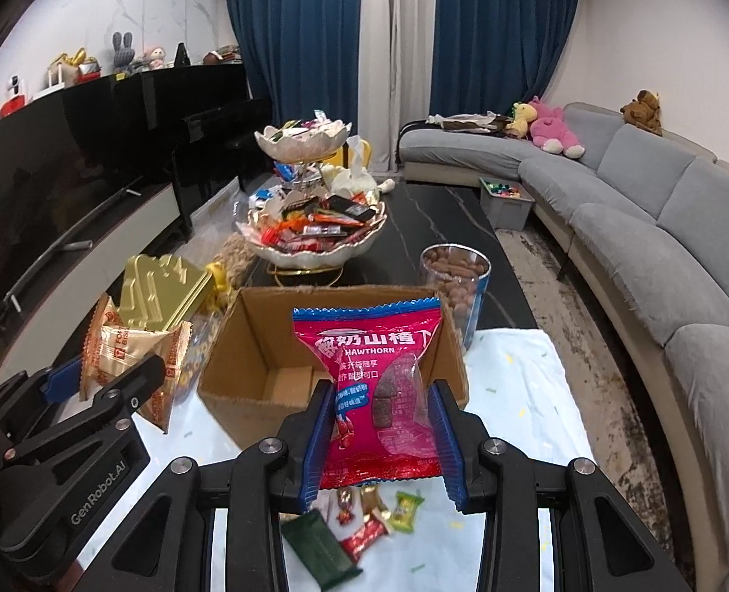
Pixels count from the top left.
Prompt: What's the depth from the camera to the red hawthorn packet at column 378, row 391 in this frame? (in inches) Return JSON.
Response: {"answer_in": 3.8}

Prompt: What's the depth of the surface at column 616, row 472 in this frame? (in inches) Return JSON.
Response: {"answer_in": 21.6}

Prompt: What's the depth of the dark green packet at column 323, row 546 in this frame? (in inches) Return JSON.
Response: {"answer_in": 9.2}

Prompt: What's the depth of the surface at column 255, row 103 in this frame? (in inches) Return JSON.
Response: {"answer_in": 76.3}

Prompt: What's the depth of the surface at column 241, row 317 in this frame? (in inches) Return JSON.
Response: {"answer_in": 13.4}

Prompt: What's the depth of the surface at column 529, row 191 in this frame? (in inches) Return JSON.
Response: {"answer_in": 59.5}

